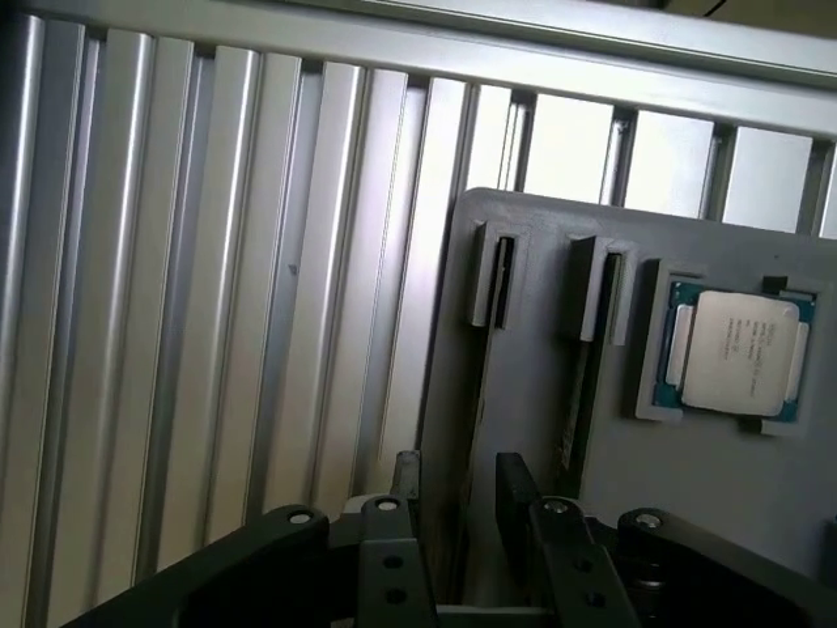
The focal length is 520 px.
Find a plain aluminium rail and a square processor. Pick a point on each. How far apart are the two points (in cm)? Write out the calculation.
Plain aluminium rail: pixel (301, 32), depth ≈ 19.2 cm
Square processor: pixel (734, 347), depth ≈ 18.0 cm
Offset in the image plane ≈ 19.5 cm
Depth offset = 19.2 - 18.0 = 1.2 cm
Straight-line distance = √(offset in the image plane² + depth offset²) = √(19.5² + 1.2²) = 19.5 cm
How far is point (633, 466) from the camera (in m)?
0.20
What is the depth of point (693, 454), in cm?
19.6
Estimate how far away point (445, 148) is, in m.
0.20
